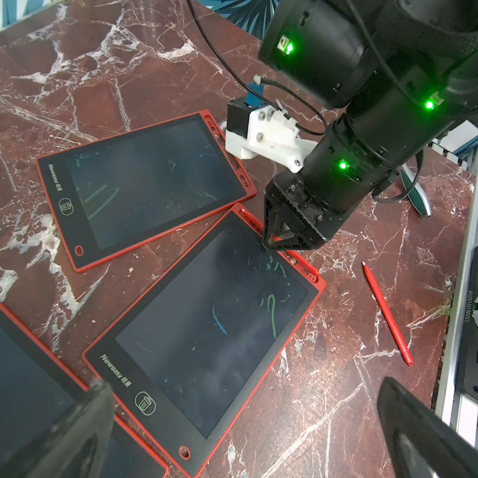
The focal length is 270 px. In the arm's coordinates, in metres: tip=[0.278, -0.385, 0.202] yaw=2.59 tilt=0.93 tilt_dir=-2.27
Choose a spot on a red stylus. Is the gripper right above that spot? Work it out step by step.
Red stylus: at (369, 274)
Spot straight below the gripper: (207, 381)
Gap right in the image ≈ 0.194 m
Gap up in the image ≈ 0.111 m
Image right, in the arm's axes = (cos(yaw), sin(yaw)) = (cos(2.59), sin(2.59)) = (-0.852, 0.524)
Image up, in the arm's axes = (-sin(yaw), cos(yaw)) = (-0.524, -0.852)
Move = gap right × image right + gap up × image up = 0.194 × (-0.852, 0.524) + 0.111 × (-0.524, -0.852) = (-0.223, 0.007) m
Goal = tip + move = (0.278, -0.385) + (-0.223, 0.007) = (0.055, -0.378) m
Length of the move = √((-0.223)² + 0.007²) = 0.223 m
Lined up (within 0.02 m)? 0.223 ≥ 0.02, so no
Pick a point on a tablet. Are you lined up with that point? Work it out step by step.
Tablet: at (130, 186)
Spot straight below the gripper: (207, 381)
Gap right in the image ≈ -0.104 m
Gap up in the image ≈ 0.194 m
Image right, in the arm's axes = (cos(yaw), sin(yaw)) = (cos(2.59), sin(2.59)) = (-0.852, 0.524)
Image up, in the arm's axes = (-sin(yaw), cos(yaw)) = (-0.524, -0.852)
Move = gap right × image right + gap up × image up = -0.104 × (-0.852, 0.524) + 0.194 × (-0.524, -0.852) = (-0.013, -0.220) m
Goal = tip + move = (0.278, -0.385) + (-0.013, -0.220) = (0.265, -0.605) m
Length of the move = √((-0.013)² + (-0.220)²) = 0.220 m
Lined up (within 0.02 m)? 0.220 ≥ 0.02, so no
